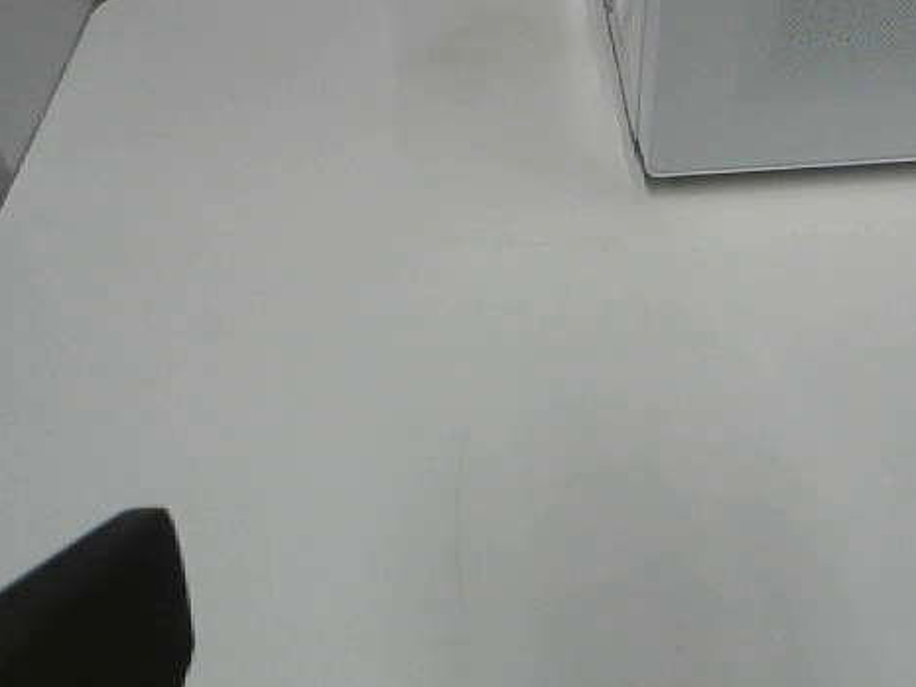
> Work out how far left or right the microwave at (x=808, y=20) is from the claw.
Right by 0.123 metres.
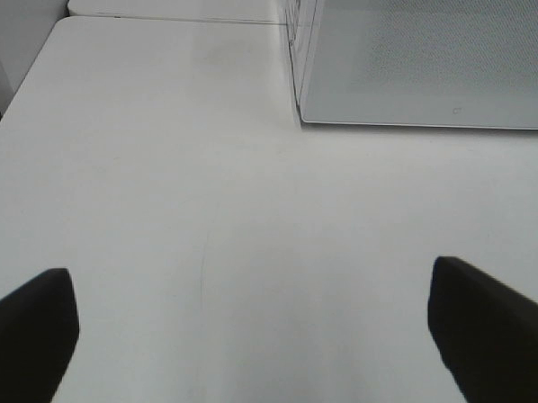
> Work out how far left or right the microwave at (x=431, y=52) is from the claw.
Right by 0.190 metres.
